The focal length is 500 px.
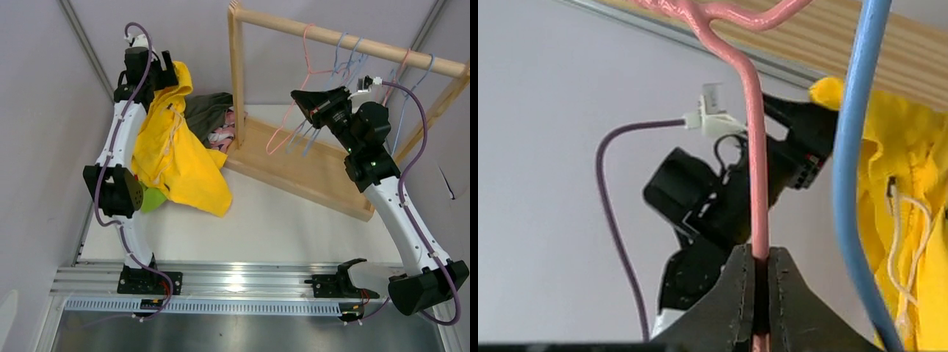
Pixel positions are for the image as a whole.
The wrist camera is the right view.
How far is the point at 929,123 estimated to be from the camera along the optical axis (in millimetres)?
491

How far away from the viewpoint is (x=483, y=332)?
0.688 meters

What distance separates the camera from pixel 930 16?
0.640 metres

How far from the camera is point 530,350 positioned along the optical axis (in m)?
0.041

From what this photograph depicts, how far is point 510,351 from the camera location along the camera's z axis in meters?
0.041
